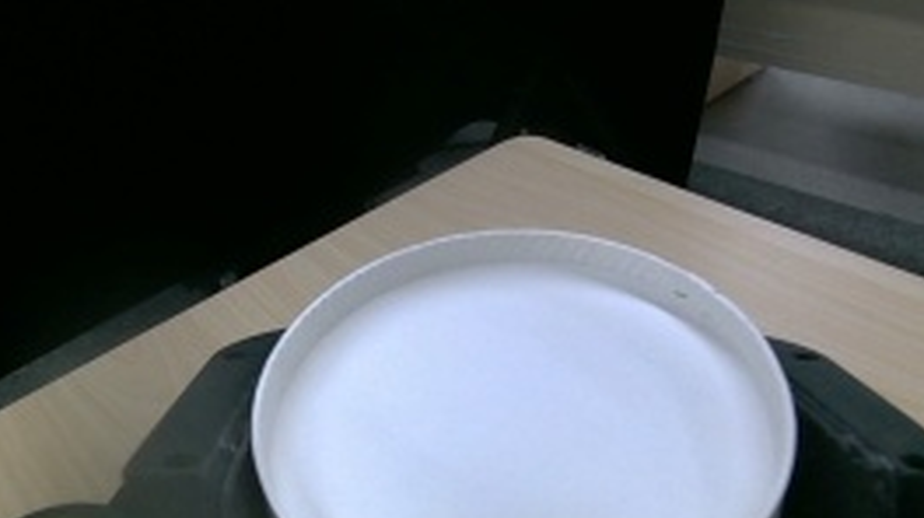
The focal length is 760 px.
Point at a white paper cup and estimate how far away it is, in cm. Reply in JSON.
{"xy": [523, 414], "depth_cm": 8.2}
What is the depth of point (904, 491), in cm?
6.9
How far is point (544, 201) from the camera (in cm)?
53.2
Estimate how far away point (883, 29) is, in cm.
140.0
